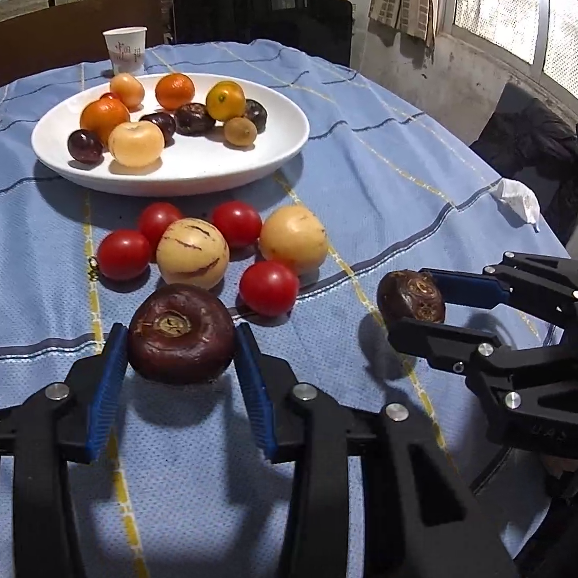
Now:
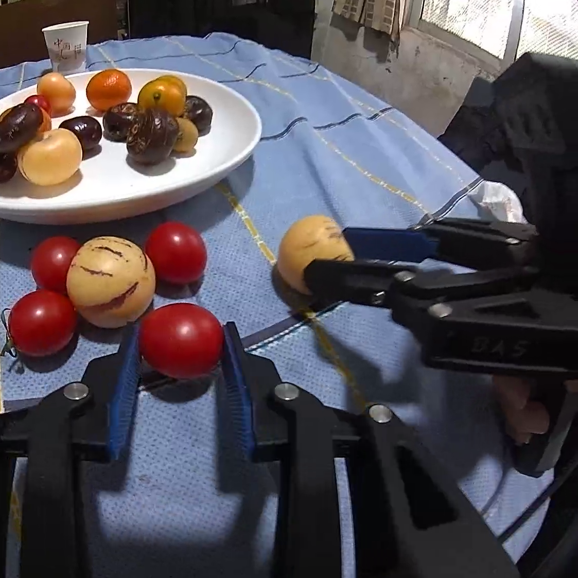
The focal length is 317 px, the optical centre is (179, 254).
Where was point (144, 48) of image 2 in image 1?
[196, 53]
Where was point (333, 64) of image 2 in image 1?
[371, 69]
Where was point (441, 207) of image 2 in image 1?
[464, 200]
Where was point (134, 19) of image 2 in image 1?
[177, 23]
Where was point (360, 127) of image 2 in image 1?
[393, 130]
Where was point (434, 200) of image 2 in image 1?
[457, 193]
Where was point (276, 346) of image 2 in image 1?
[323, 296]
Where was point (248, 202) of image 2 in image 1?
[299, 188]
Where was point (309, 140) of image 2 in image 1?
[349, 140]
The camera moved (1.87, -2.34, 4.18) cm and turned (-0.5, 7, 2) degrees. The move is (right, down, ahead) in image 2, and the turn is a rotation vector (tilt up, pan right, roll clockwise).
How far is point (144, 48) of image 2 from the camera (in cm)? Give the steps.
Same point in image 1: (196, 53)
Lens distortion: too large to triangulate
Depth ≈ 51.5 cm
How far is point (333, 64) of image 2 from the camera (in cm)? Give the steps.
Same point in image 1: (371, 69)
Lens distortion: too large to triangulate
Depth ≈ 135.5 cm
